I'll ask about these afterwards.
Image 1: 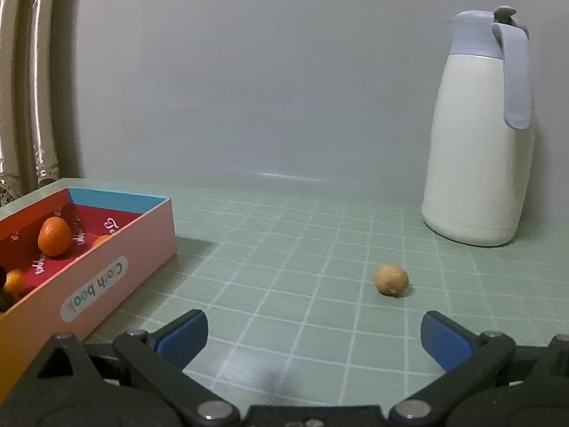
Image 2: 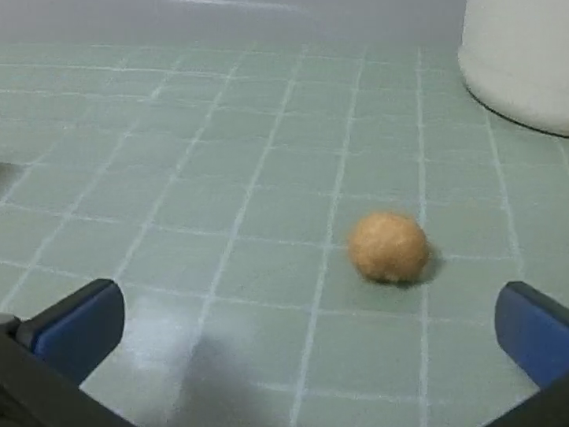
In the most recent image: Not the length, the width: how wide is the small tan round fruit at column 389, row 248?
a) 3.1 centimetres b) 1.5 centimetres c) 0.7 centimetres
a
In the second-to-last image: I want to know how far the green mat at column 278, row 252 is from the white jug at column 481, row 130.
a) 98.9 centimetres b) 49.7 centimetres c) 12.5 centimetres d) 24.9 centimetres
d
